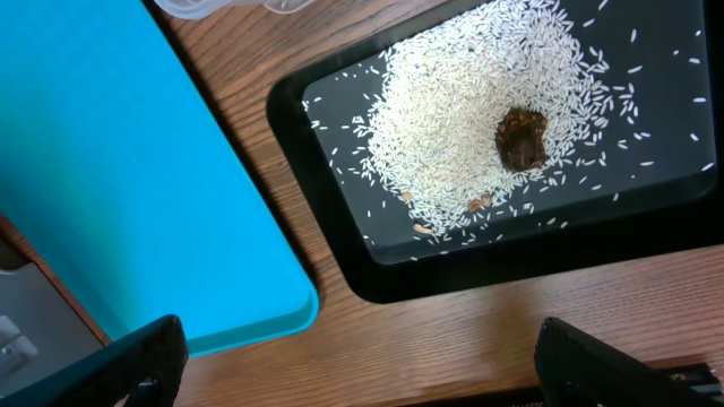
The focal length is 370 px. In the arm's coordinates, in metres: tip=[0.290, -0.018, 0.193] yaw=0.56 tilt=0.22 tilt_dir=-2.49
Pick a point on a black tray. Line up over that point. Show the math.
Black tray: pixel (617, 232)
Spot straight below the gripper: (418, 136)
Offset right in the image ≈ 0.146 m
Offset up in the image ≈ -0.057 m
Image right, in the arm's axes = (cos(yaw), sin(yaw)) = (cos(0.56), sin(0.56)) = (0.847, 0.531)
Image up, in the arm's axes = (-sin(yaw), cos(yaw)) = (-0.531, 0.847)
Move = offset right × image right + offset up × image up = 0.146 × (0.847, 0.531) + (-0.057) × (-0.531, 0.847) = (0.154, 0.029) m
Goal = tip + move = (0.290, -0.018) + (0.154, 0.029) = (0.444, 0.011) m
Length of the move = √(0.154² + 0.029²) = 0.157 m
Lined up before moving (within 0.02 m)? 0.157 ≥ 0.02, so no
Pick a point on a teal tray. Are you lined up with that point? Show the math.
Teal tray: pixel (131, 199)
Spot straight below the gripper: (418, 136)
Offset right in the image ≈ -0.279 m
Offset up in the image ≈ -0.086 m
Image right, in the arm's axes = (cos(yaw), sin(yaw)) = (cos(0.56), sin(0.56)) = (0.847, 0.531)
Image up, in the arm's axes = (-sin(yaw), cos(yaw)) = (-0.531, 0.847)
Move = offset right × image right + offset up × image up = -0.279 × (0.847, 0.531) + (-0.086) × (-0.531, 0.847) = (-0.191, -0.221) m
Goal = tip + move = (0.290, -0.018) + (-0.191, -0.221) = (0.099, -0.239) m
Length of the move = √((-0.191)² + (-0.221)²) = 0.292 m
Lined up (within 0.02 m)? 0.292 ≥ 0.02, so no
